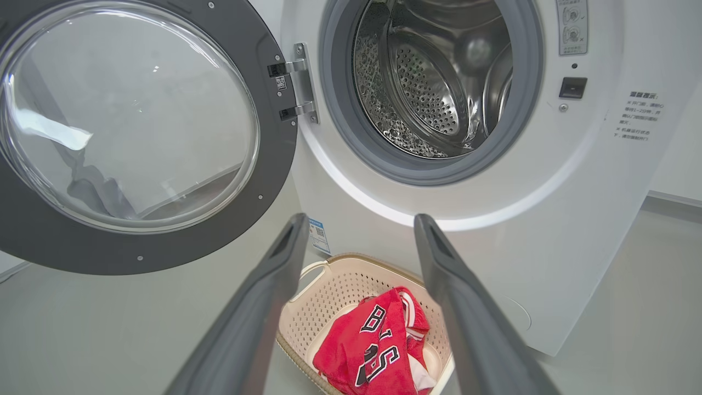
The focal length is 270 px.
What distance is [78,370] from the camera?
21.12 inches

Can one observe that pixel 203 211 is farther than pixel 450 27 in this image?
No

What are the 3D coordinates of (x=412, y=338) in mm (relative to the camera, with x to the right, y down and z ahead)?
(108, 218, 480)

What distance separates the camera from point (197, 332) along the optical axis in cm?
59.4

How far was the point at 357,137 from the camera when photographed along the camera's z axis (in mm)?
473

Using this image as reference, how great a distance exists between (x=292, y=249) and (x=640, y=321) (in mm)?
739

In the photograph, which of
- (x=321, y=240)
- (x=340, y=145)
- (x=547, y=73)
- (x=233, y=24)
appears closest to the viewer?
(x=547, y=73)

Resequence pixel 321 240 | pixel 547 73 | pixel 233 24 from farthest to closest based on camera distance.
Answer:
pixel 321 240 > pixel 233 24 > pixel 547 73

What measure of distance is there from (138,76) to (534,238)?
20.64 inches

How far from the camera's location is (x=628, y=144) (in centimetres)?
25.0

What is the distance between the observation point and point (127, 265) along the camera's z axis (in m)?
0.36

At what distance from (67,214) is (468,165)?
504mm

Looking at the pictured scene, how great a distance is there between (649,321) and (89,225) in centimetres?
94.3

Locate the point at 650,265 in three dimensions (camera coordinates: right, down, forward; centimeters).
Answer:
(69.7, 11.3, 59.5)

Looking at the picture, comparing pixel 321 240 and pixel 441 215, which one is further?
pixel 321 240

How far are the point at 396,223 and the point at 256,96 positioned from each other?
30.7 cm

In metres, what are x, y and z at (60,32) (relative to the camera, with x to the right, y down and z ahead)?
(-0.290, -0.183, 0.246)

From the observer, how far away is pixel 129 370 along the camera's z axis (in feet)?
1.75

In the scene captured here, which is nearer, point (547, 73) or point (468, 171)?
point (547, 73)

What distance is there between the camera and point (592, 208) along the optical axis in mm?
298

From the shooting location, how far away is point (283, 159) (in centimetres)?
47.5

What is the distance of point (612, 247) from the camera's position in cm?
30.6

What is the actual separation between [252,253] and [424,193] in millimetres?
573
